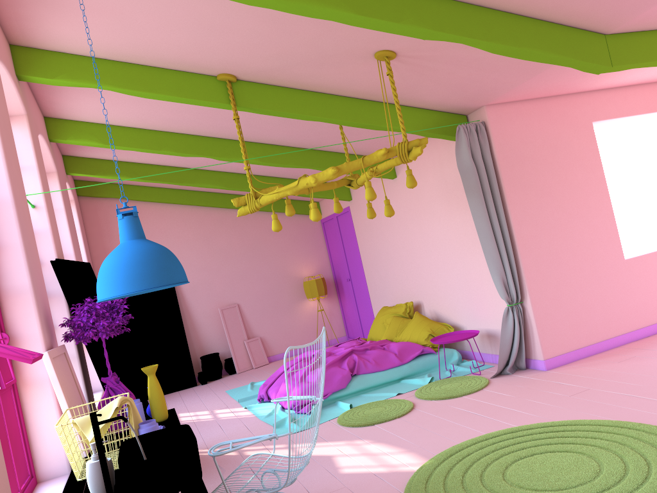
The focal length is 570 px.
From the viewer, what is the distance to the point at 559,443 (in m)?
3.97

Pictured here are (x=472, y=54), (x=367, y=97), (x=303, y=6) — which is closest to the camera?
(x=303, y=6)

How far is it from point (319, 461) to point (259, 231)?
7044mm

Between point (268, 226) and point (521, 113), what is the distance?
6.23 m

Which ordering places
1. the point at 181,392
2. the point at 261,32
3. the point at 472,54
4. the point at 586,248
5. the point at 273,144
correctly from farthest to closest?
the point at 181,392, the point at 273,144, the point at 586,248, the point at 472,54, the point at 261,32

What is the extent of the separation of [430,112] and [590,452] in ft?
12.9

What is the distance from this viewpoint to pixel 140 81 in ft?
17.5

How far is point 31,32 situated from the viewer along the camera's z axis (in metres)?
4.78

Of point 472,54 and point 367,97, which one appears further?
point 367,97

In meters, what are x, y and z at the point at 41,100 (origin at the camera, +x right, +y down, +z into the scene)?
(-3.21, -1.70, 6.36)

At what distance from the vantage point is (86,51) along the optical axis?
510 cm

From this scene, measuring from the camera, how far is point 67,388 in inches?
140

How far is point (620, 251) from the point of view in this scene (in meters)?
6.58

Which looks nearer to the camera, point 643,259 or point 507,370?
point 507,370

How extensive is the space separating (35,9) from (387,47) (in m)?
2.82

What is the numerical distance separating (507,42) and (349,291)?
23.9 feet

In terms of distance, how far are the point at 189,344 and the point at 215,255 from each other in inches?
69.2

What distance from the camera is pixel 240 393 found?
871 cm

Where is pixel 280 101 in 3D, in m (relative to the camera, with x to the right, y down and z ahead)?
(-0.49, -1.54, 5.77)

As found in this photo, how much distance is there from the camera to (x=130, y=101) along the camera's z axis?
6304mm

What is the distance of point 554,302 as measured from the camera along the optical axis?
6217 millimetres

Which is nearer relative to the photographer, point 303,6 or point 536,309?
point 303,6

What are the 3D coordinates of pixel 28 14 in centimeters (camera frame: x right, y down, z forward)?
(-237, -188, 449)
